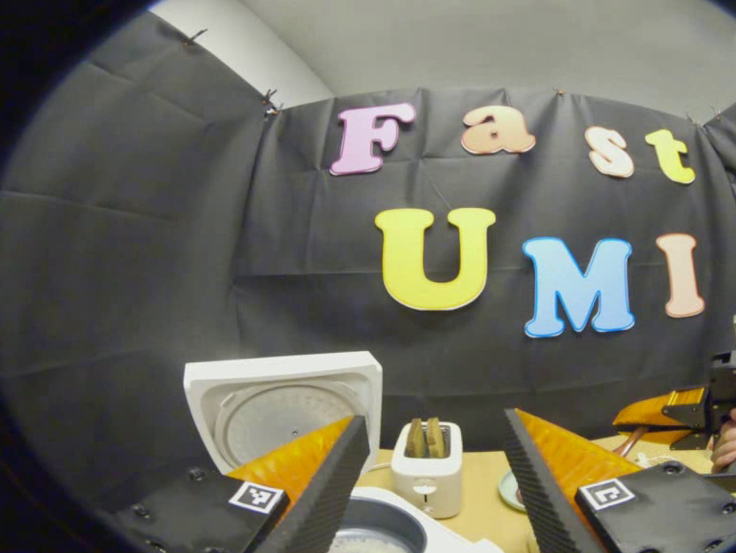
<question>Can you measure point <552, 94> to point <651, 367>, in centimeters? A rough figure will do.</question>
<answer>122 cm</answer>
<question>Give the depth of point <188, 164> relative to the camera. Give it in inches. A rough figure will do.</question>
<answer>32 in</answer>
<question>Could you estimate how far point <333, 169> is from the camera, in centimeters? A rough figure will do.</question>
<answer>104 cm</answer>
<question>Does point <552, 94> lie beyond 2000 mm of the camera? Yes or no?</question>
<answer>No</answer>
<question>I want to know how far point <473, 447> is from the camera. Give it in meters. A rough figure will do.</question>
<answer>0.78 m</answer>
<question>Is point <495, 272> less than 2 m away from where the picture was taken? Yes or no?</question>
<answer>Yes</answer>
